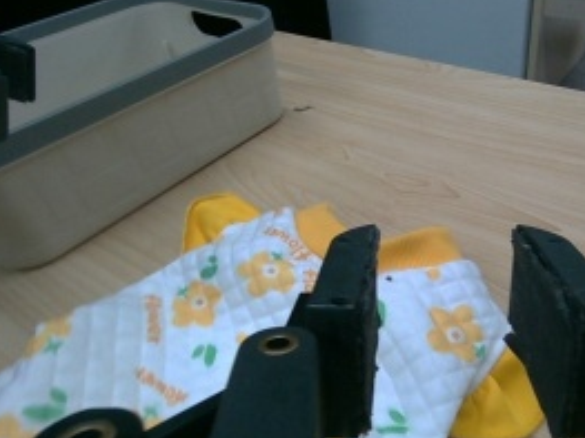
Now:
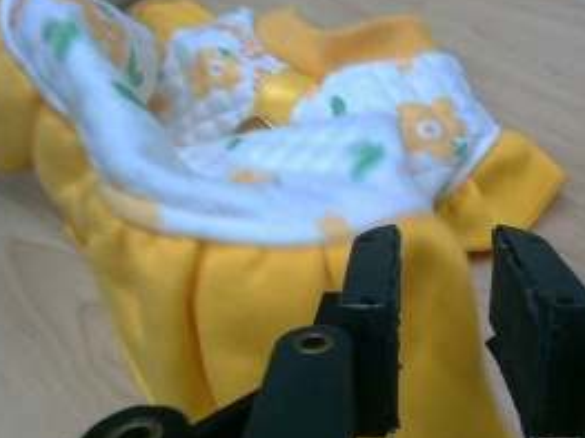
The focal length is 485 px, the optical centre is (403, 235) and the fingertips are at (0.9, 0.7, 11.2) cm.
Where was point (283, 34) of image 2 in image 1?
[321, 231]
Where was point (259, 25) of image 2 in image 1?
[299, 222]
